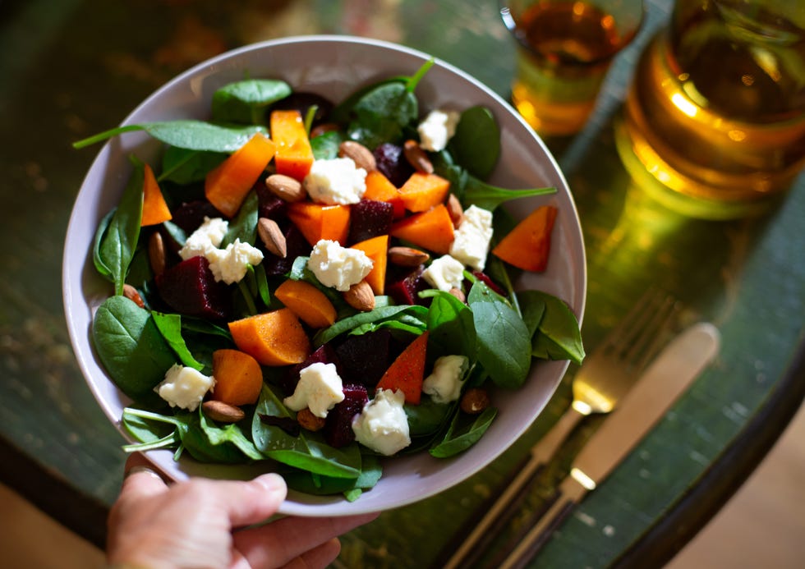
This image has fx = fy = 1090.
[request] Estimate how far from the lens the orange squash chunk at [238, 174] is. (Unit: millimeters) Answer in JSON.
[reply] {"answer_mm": 507}
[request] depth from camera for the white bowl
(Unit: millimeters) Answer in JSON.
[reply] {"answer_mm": 546}
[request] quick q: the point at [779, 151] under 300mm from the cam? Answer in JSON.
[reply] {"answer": false}
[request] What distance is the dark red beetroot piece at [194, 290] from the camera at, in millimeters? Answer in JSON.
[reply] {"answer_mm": 483}
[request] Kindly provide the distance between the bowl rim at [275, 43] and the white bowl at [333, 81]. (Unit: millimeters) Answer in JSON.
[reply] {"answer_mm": 36}
